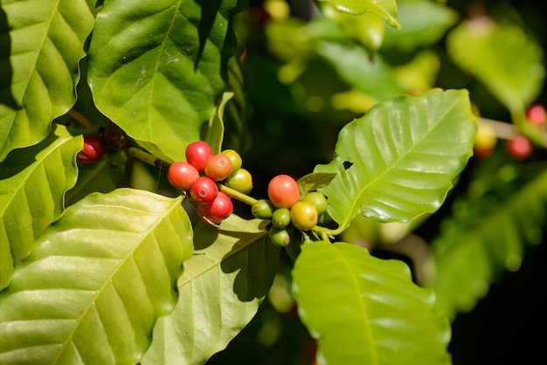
the cluster of berries on stem at pixel (210, 179) measured width	2.8 centimetres
depth reading for the cluster of berries on stem at pixel (210, 179)	37.5 centimetres
the green leaf at pixel (400, 157) depth from viewpoint	41.5 centimetres
the green leaf at pixel (400, 157) width estimate	5.3 centimetres
the red coffee cherry at pixel (283, 191)_width	1.4 centimetres
